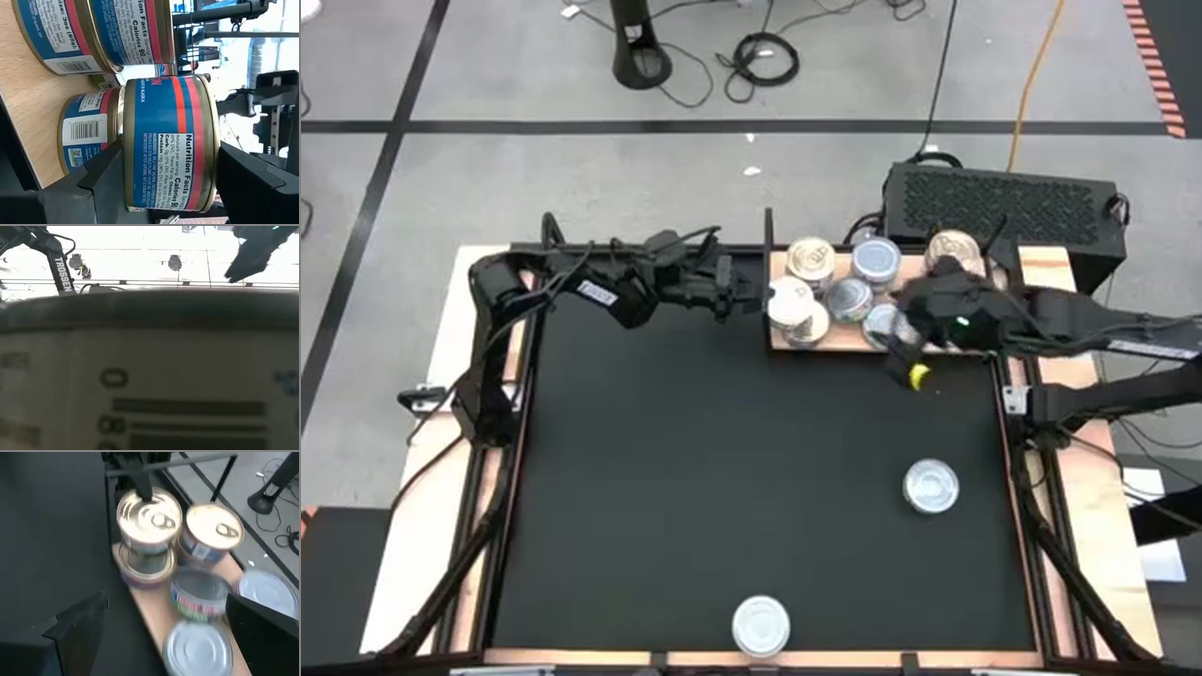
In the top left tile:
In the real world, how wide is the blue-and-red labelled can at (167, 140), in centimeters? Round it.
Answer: I'd estimate 4cm.
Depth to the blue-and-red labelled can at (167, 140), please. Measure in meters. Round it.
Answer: About 0.09m from the camera.
